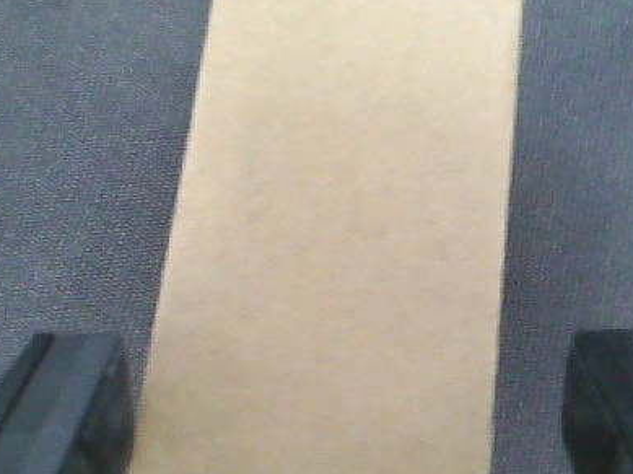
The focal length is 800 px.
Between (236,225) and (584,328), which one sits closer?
(236,225)

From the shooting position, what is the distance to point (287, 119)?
123mm

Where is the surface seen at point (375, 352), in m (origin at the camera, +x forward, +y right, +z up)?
(0.113, 0.008, -0.016)

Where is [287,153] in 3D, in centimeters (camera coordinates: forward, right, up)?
(12.0, -0.4, 1.2)

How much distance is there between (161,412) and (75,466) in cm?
2.2

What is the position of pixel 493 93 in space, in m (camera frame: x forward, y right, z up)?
(0.123, 0.028, 0.022)

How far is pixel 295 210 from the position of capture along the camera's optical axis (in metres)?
0.117

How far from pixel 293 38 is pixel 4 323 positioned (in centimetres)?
20.4

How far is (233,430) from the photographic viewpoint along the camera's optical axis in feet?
0.367

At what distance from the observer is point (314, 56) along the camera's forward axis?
127 millimetres

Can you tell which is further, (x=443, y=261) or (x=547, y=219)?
(x=547, y=219)

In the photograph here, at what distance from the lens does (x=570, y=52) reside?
0.311m

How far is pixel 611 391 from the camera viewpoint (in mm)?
95

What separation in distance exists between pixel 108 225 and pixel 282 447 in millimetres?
202

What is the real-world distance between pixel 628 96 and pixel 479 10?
0.206 meters

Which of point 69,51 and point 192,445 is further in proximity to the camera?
point 69,51

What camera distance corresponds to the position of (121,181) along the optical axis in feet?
0.980

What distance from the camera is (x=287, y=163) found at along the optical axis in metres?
0.119

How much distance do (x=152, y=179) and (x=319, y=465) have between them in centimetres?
20.5

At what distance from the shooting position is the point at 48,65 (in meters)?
0.305

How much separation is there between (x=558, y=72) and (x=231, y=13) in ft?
0.696
